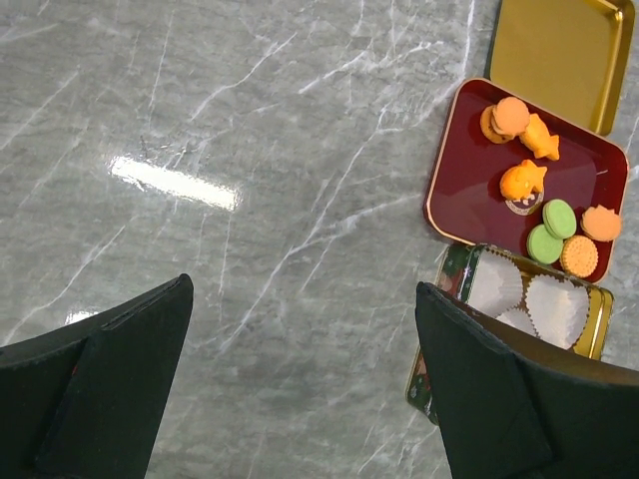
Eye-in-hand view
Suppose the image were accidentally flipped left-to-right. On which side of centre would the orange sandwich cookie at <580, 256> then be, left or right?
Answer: Left
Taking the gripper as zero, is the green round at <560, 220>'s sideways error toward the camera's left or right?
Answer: Right
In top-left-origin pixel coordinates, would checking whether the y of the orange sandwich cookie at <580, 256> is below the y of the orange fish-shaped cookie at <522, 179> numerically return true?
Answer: No
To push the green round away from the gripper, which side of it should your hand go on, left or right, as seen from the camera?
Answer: Left
